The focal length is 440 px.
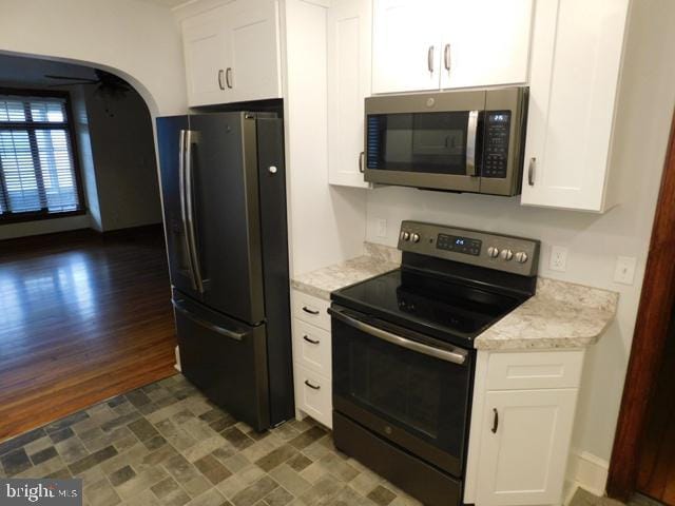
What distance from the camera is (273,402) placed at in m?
2.47

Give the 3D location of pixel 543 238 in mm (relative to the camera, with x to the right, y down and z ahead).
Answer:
(938, -65, 2014)

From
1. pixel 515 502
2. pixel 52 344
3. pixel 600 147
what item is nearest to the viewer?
pixel 600 147

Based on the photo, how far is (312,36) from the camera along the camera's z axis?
7.05 feet

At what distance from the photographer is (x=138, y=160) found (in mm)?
7473

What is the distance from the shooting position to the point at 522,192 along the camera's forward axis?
1737 millimetres

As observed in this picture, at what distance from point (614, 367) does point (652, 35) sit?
1.34 metres

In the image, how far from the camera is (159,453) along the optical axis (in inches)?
92.0

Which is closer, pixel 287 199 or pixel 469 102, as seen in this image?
pixel 469 102

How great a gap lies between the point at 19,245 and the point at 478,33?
742 centimetres

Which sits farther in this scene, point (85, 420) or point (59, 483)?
point (85, 420)

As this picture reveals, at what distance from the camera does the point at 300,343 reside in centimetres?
244

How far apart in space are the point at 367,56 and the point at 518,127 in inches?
31.9

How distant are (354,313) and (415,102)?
0.95 metres

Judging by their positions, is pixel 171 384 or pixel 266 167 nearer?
pixel 266 167

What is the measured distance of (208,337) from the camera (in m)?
2.61

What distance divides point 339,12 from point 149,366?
106 inches

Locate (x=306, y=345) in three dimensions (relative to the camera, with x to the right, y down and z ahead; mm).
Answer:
(-169, 500, 2398)

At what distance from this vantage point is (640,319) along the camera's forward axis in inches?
71.2

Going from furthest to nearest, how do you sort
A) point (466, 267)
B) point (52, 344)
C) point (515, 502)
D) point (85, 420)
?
point (52, 344), point (85, 420), point (466, 267), point (515, 502)

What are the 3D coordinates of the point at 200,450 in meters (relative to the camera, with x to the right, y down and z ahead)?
(-0.73, 1.05, 2.36)

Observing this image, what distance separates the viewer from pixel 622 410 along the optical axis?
6.37 ft

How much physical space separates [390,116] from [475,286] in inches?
36.3
